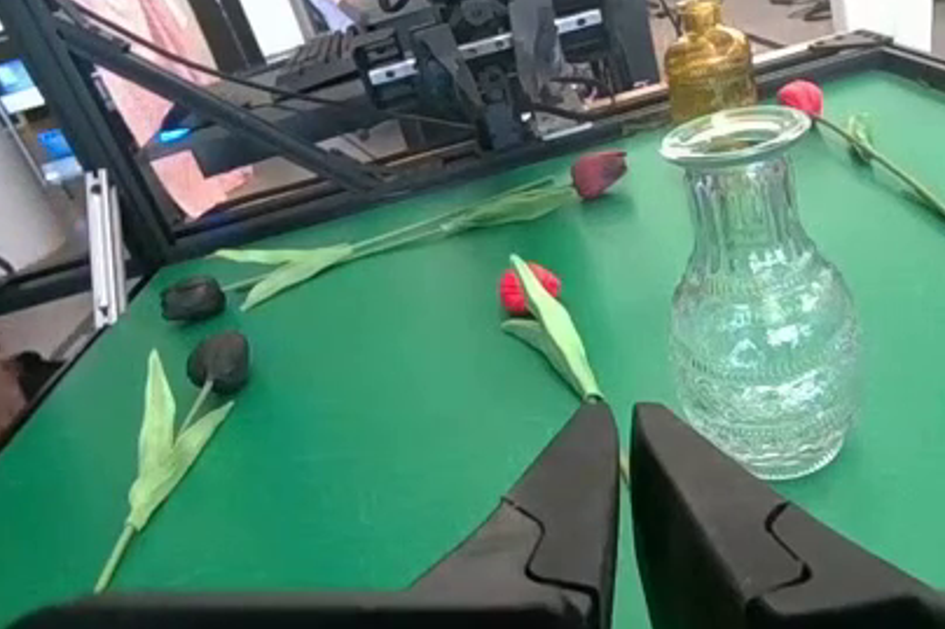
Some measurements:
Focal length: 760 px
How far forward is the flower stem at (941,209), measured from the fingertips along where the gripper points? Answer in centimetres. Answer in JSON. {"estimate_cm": 34.0}
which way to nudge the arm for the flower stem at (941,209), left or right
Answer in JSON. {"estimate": "right"}
